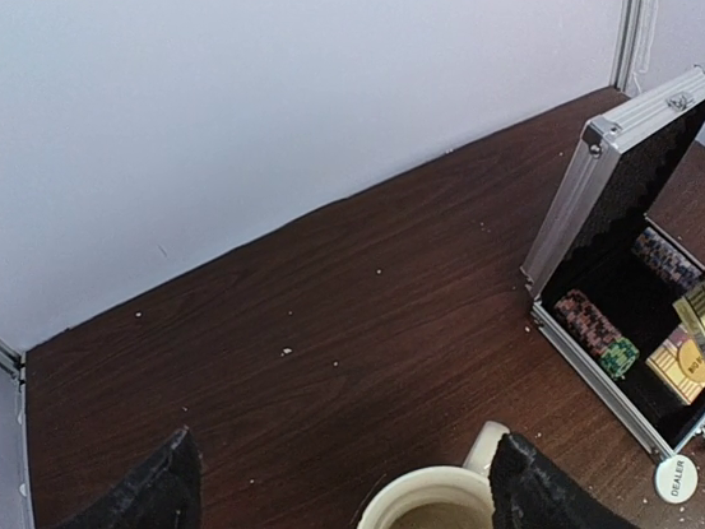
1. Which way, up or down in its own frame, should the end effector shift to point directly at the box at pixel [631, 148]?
Up
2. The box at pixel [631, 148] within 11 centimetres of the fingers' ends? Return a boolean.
False
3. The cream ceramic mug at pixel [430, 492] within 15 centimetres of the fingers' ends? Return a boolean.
False
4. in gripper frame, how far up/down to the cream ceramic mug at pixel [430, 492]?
Down 16.9 centimetres
